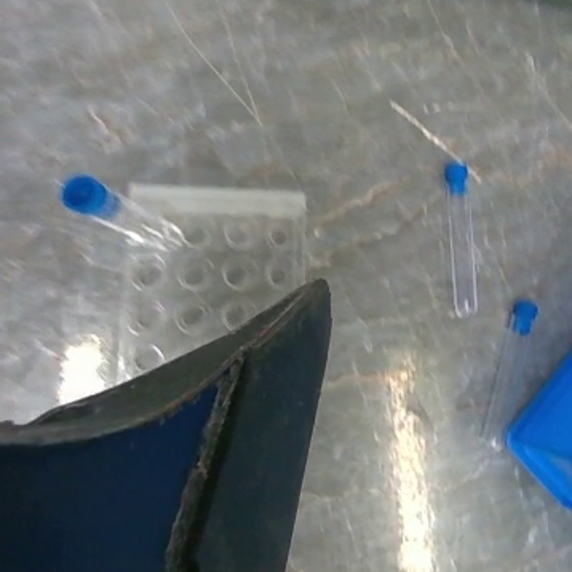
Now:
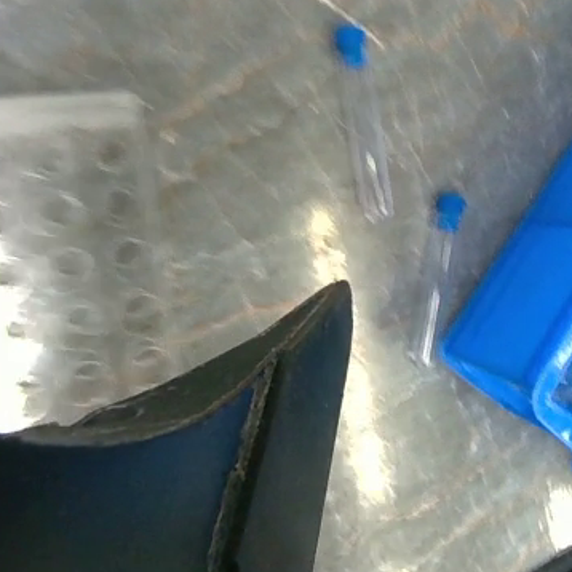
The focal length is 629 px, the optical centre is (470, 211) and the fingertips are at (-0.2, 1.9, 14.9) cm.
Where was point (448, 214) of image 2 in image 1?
[522, 318]
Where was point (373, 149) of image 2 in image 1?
[466, 257]
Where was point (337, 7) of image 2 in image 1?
[449, 149]
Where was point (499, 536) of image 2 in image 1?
out of view
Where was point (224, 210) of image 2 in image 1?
[348, 292]
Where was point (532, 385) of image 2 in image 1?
out of view
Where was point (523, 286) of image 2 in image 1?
out of view
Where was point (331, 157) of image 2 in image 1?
[433, 262]
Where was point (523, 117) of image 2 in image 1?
out of view
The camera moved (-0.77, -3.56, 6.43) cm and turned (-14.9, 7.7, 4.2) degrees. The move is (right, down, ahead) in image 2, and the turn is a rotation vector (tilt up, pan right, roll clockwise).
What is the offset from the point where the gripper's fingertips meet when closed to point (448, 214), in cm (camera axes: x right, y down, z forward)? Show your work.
Match in image 1: (522, 318)
Lens distortion: small
Without the rotation = (522, 318) rotated by (14.9, -7.7, -4.2) degrees = (438, 152)
Shift in y = 152 - 214 = -62 px
Pixels from centre = 152 - 211 = -59 px
Depth = (focal length * move down - pixels from centre * move ahead) / shift = (629 * (-3.56) - (-59) * 6.43) / (-62) = (-2239.24 - (-379.37)) / (-62) = -1859.87 / (-62) = 30.0 cm
Right of the camera = (x - centre x) * depth / focal length = (448 - 470) * 30.0 / 629 = -1.0 cm
Down from the camera = (y - centre y) * depth / focal length = (214 - 211) * 30.0 / 629 = 0.1 cm
From the fingertips = (right, down, depth) - fingertips = (-1.0, 0.1, 30.0) - (-0.2, 1.9, 14.9) = (-0.8, -1.8, 15.1) cm
Between the fingers? no
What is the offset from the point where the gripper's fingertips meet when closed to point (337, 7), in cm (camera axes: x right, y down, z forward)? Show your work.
Match in image 1: (449, 149)
Lens distortion: small, but there's too little parallax to triangulate reliably
Depth by eye ~ 28.0 cm
Right of the camera = (x - centre x) * depth / focal length = (337 - 470) * 28.0 / 629 = -5.9 cm
Down from the camera = (y - centre y) * depth / focal length = (7 - 211) * 28.0 / 629 = -9.1 cm
From the fingertips = (right, down, depth) - fingertips = (-5.9, -9.1, 28.0) - (-0.2, 1.9, 14.9) = (-5.7, -11.0, 13.1) cm
Between the fingers? no
